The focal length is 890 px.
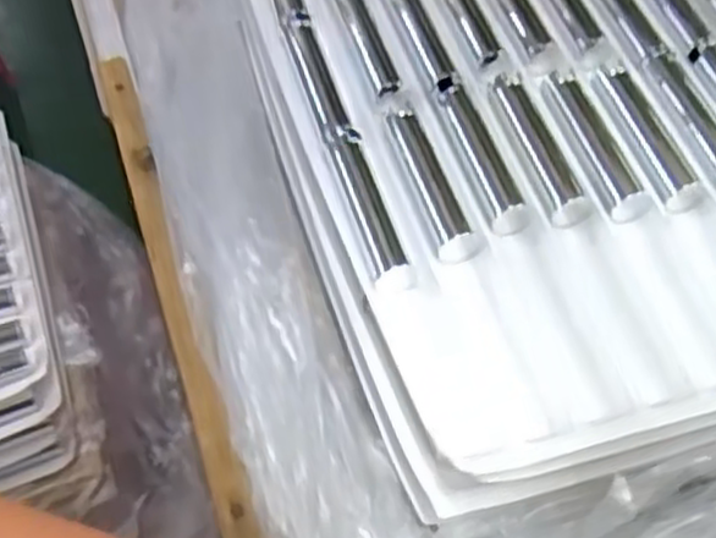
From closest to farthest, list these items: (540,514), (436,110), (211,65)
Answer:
1. (540,514)
2. (436,110)
3. (211,65)

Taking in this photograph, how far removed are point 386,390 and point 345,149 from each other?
0.131m

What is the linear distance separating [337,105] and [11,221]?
1.136ft

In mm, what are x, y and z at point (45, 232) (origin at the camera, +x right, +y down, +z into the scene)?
(-283, -31, 820)

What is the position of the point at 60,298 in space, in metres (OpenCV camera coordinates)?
(-0.266, 0.028, 0.803)

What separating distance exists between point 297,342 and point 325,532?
0.096 metres

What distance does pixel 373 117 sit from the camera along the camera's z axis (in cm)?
47.5

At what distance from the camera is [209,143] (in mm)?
526

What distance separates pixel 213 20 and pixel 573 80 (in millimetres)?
247

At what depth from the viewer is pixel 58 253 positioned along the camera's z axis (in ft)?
2.686

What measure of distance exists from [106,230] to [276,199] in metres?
0.458

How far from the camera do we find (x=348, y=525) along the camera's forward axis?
408mm

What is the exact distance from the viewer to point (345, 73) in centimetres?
49.3

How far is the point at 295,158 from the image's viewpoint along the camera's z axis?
0.484m

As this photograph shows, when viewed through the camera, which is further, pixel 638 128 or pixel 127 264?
pixel 127 264

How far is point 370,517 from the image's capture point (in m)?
0.411

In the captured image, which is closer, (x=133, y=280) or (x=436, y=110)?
(x=436, y=110)

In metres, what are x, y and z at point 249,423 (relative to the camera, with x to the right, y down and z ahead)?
(-0.051, 0.074, 0.418)

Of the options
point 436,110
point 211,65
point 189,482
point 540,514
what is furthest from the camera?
point 189,482

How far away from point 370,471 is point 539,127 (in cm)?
20.9

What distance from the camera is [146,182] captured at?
543mm

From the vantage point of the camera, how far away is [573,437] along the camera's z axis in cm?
36.8

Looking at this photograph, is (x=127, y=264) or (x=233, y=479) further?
(x=127, y=264)
